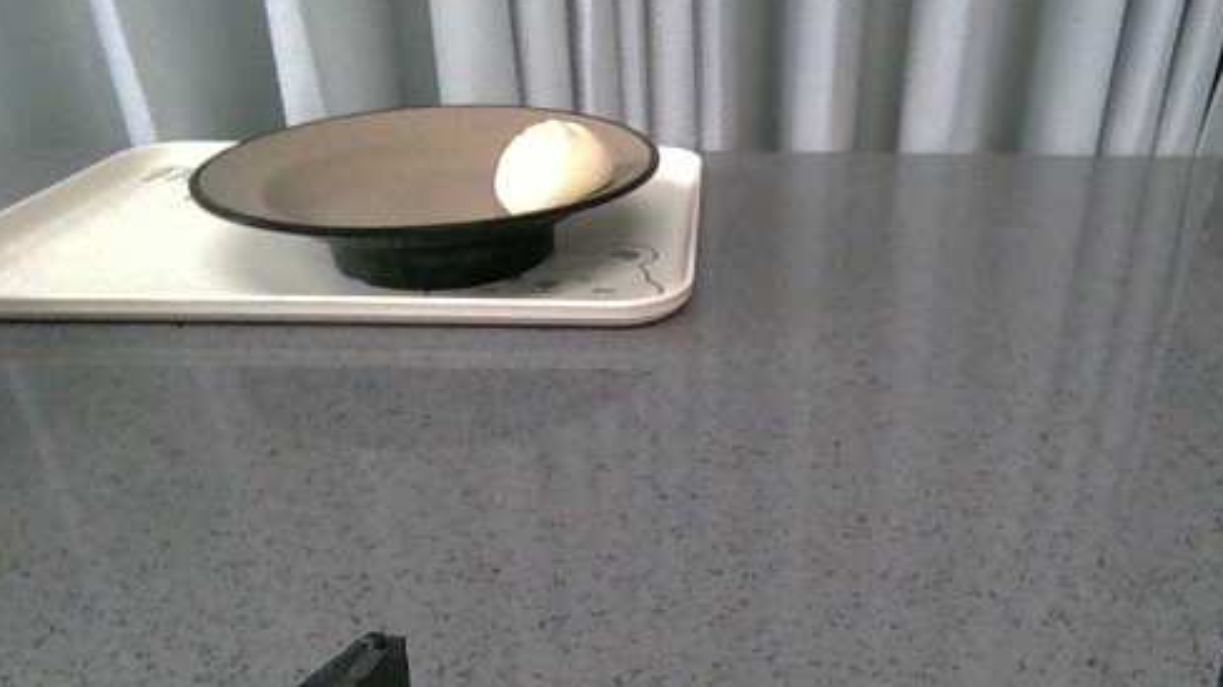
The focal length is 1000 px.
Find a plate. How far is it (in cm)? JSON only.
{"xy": [392, 189], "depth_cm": 55.2}
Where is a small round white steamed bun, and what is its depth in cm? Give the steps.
Location: (552, 164)
Endpoints: (494, 181), (603, 145)
Span in the image = sqrt((603 - 494)**2 + (181 - 145)**2) = 115 px
Physical span ~ 5.5 cm
Distance = focal length * physical span / span in the image = 1000 * 5.5 / 115 = 47.8 cm
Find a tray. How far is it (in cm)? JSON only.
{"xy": [114, 241], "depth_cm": 53.2}
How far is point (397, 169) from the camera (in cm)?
57.0
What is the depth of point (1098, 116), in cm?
72.1
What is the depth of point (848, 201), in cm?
61.1
